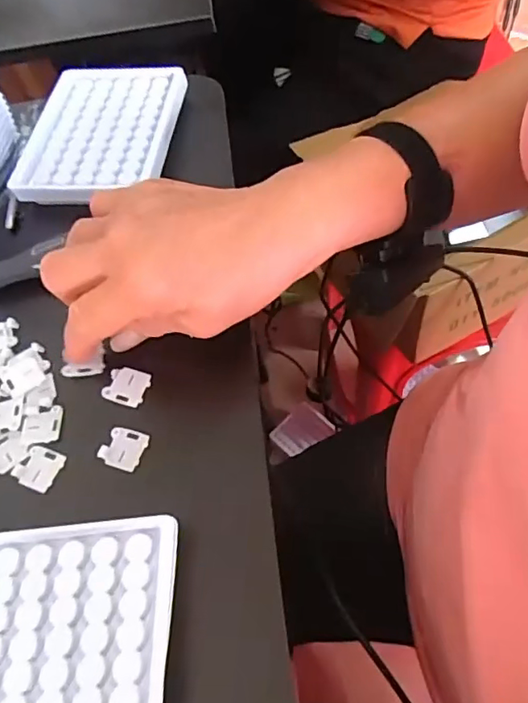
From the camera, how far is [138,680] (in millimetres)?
233

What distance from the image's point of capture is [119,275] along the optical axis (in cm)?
25.4

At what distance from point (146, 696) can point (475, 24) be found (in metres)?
0.81

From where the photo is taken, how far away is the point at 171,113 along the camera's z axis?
407 mm

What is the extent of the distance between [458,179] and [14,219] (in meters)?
0.30

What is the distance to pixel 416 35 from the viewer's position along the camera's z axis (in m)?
0.68

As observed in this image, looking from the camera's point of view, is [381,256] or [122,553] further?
[381,256]

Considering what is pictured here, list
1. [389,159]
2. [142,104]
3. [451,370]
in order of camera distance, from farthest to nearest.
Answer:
1. [451,370]
2. [142,104]
3. [389,159]

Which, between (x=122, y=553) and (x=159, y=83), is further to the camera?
(x=159, y=83)

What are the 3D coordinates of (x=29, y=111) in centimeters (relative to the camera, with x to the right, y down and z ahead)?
(-18.4, -19.2, 44.4)

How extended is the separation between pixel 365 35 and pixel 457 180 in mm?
508

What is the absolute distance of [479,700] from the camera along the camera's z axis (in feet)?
0.90

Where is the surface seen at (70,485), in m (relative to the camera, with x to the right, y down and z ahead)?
(-0.096, 0.067, 0.287)

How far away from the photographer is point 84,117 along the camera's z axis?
16.18 inches

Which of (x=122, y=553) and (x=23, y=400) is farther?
(x=23, y=400)

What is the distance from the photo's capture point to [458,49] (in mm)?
701

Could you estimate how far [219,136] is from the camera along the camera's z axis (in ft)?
1.42

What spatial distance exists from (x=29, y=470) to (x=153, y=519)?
0.259 ft

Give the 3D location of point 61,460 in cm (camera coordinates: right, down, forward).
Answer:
(-10.3, 5.6, 29.6)

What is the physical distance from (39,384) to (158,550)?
12.3 cm

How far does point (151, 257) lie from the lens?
0.25m

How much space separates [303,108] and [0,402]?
0.59 meters

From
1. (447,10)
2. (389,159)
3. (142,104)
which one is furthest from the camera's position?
(447,10)
